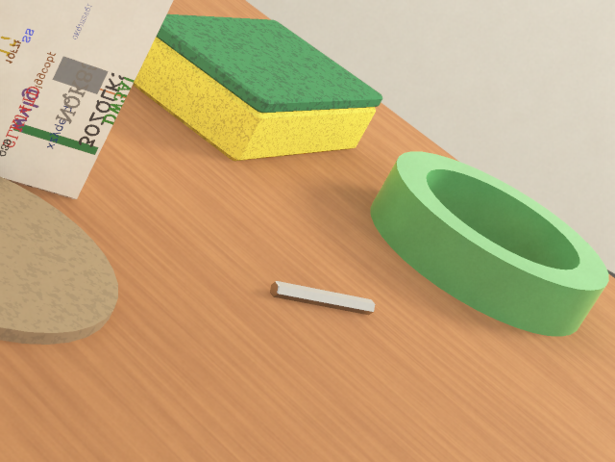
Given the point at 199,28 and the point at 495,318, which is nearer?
the point at 495,318

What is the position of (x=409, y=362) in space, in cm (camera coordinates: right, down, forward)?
(3.6, 4.6, 52.0)

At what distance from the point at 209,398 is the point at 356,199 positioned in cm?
22.7

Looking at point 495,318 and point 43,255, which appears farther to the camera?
point 495,318

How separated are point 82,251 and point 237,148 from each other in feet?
0.51

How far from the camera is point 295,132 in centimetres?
63.4

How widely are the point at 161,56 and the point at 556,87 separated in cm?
301.1

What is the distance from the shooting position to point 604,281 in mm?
628

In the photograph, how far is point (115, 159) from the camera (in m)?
0.55

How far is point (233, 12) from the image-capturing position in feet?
2.65

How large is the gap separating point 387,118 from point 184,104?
0.608ft

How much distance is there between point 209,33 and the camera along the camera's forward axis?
640 millimetres

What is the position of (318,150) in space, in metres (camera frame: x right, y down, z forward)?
(0.005, -0.036, 0.665)

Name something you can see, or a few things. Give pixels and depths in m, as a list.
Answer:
- sponge [254,88]: 0.603 m

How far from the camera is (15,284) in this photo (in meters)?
0.42

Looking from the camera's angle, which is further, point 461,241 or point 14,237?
point 461,241

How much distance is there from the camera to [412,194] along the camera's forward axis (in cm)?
60.5

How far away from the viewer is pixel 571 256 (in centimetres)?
64.9
